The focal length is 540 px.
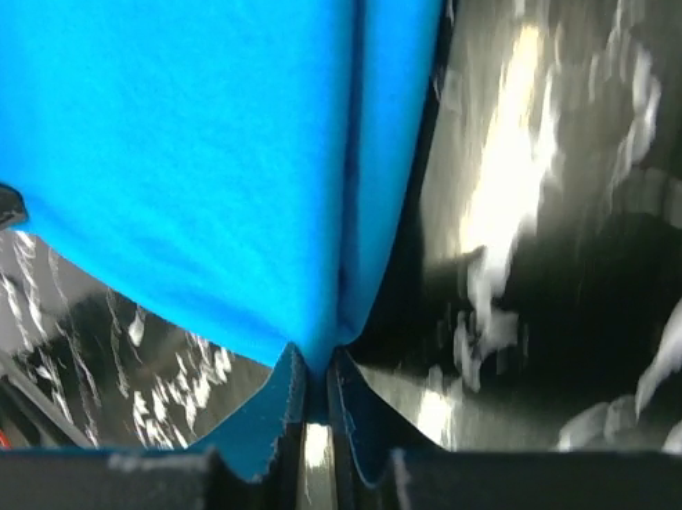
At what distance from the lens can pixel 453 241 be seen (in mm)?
119

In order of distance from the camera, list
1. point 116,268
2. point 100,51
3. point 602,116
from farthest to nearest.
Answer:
point 116,268 → point 100,51 → point 602,116

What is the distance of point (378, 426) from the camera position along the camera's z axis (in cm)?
8.8

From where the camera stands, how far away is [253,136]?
0.138 meters

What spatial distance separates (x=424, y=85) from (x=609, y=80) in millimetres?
34

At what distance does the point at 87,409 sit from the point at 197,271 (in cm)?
18.9

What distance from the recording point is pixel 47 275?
0.912 feet

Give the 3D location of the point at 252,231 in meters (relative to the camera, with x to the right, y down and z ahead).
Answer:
(-0.024, -0.006, 0.147)

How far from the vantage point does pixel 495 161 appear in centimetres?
10.8

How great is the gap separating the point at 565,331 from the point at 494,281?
0.056 feet

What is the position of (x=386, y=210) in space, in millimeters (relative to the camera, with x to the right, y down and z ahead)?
(10, -10, 124)

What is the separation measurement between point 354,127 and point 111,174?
0.349 feet

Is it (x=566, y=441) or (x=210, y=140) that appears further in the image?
(x=210, y=140)

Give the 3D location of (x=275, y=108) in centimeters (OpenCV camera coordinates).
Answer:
(-1.5, -3.5, 13.0)

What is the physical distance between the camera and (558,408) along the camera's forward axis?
11.5 centimetres

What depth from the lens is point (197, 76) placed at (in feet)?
0.475

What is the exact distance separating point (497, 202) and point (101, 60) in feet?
0.433

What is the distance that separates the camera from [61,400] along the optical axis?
33.4 cm

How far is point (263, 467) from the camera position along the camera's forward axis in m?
0.068

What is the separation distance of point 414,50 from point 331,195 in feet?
0.119

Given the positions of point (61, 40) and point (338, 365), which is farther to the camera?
point (61, 40)

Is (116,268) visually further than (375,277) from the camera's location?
Yes

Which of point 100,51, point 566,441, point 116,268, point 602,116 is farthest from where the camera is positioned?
point 116,268
